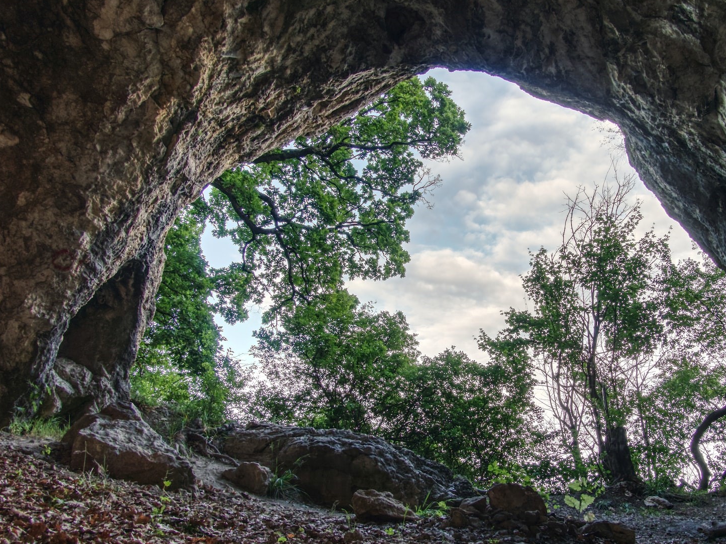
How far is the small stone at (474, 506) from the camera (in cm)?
535.2
